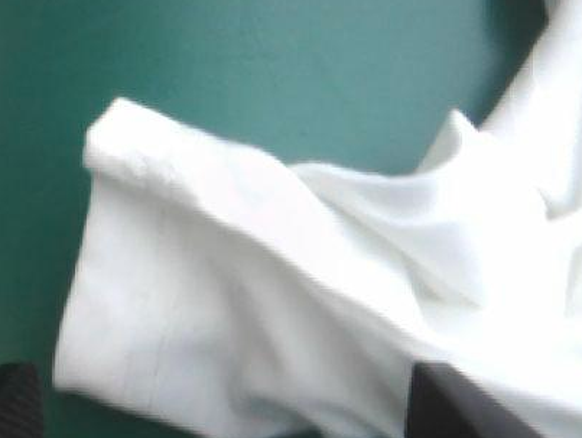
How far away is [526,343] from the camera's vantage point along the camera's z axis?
0.162 meters

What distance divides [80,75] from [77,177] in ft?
0.092

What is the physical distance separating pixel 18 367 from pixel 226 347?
6.1 cm

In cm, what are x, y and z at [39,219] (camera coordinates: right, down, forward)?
(-6.4, 0.0, 17.7)

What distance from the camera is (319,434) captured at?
0.575 feet

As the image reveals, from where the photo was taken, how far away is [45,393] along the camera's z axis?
0.563ft

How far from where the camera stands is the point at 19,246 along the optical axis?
175mm

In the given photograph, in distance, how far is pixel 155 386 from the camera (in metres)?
0.161

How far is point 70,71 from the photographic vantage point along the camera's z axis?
0.187 metres

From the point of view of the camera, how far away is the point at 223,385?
0.164 m

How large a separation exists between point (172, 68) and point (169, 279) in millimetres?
61

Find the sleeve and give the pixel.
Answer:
(187, 304)

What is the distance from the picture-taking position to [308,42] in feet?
0.637

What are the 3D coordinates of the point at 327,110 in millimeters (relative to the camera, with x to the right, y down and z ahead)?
(9, -29, 190)

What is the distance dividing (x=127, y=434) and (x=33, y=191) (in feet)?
0.216
